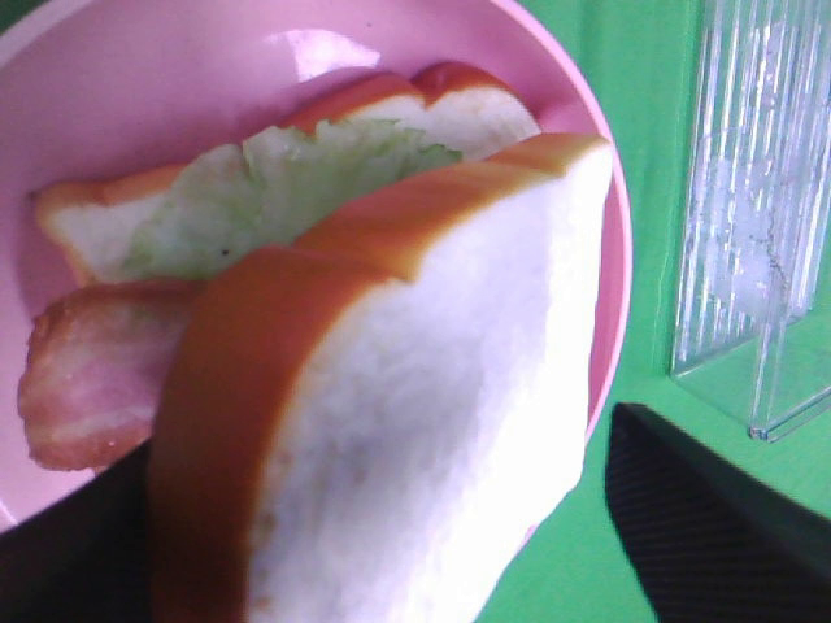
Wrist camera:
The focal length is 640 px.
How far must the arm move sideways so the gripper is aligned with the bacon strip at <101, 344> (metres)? Left by 0.063m
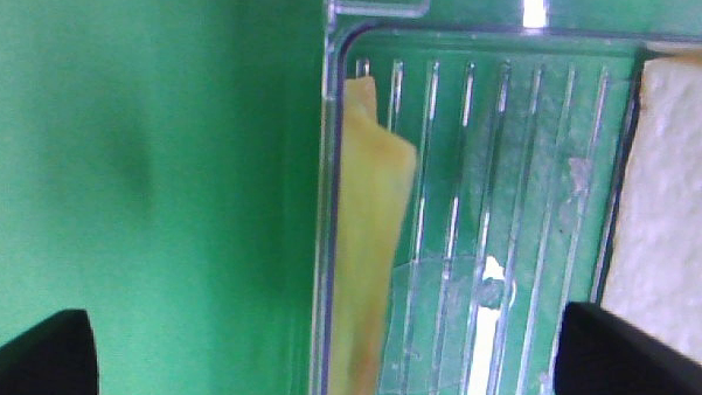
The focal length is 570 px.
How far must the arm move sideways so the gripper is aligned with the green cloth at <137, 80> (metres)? Left by 0.052m
